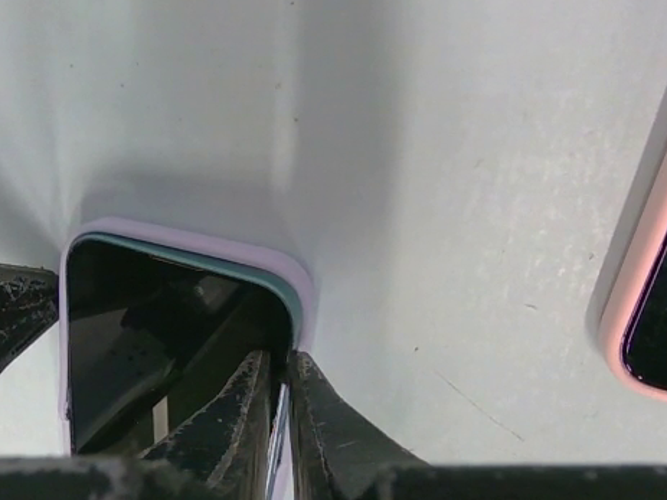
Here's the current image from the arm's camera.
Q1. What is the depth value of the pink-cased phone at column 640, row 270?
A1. ~13.2 centimetres

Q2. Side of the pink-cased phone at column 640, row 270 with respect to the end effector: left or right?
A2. right

